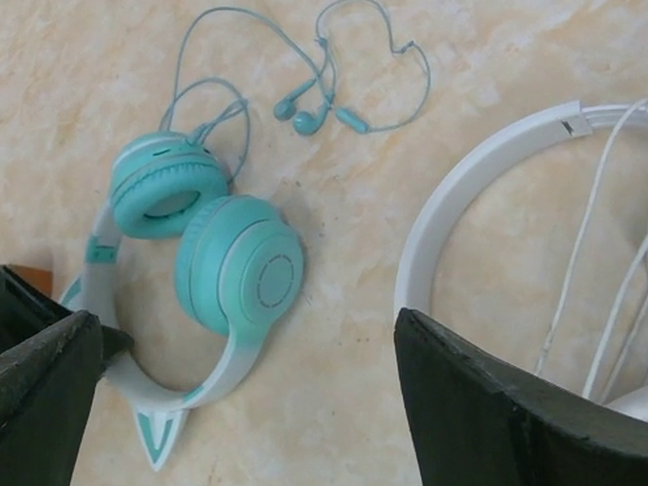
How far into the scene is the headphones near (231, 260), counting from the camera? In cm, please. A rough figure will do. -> 32 cm
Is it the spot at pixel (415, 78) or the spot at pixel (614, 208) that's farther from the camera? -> the spot at pixel (415, 78)
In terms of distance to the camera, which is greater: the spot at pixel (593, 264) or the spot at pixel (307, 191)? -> the spot at pixel (307, 191)
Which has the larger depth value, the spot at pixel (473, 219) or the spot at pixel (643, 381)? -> the spot at pixel (473, 219)
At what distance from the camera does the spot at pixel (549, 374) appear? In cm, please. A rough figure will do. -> 31 cm
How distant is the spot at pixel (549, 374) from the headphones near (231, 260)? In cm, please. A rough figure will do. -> 18 cm
